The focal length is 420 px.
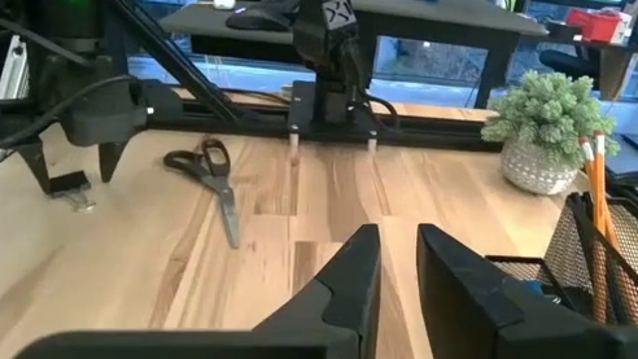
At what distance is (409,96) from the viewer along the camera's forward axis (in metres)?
3.266

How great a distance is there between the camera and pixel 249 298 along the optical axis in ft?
1.082

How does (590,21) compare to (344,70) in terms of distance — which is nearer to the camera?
(344,70)

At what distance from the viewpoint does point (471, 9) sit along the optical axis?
3.035 ft

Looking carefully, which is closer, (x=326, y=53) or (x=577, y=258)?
(x=577, y=258)

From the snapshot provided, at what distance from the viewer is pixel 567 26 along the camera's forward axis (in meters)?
2.079

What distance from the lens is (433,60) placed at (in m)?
3.376

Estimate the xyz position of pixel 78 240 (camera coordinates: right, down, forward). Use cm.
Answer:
(-20.1, 5.1, 37.7)

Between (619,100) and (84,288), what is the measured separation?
14.039 feet

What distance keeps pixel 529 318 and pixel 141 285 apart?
32.8 cm

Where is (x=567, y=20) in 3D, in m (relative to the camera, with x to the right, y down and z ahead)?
(1.383, -0.891, 2.182)

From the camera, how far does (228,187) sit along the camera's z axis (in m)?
0.457

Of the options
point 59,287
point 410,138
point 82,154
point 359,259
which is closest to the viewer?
point 359,259

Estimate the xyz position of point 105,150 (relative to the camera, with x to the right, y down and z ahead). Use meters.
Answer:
(-0.202, -0.028, 0.424)

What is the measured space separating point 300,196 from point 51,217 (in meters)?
0.226

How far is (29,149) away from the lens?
353 mm

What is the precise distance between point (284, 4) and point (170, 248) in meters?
0.765

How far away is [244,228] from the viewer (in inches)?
15.92

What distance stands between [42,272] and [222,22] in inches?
26.28

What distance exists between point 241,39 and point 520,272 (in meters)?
0.702

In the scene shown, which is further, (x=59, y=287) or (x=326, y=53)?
(x=326, y=53)

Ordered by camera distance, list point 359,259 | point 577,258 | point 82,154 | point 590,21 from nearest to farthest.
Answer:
1. point 359,259
2. point 577,258
3. point 82,154
4. point 590,21

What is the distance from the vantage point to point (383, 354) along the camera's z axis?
290 millimetres
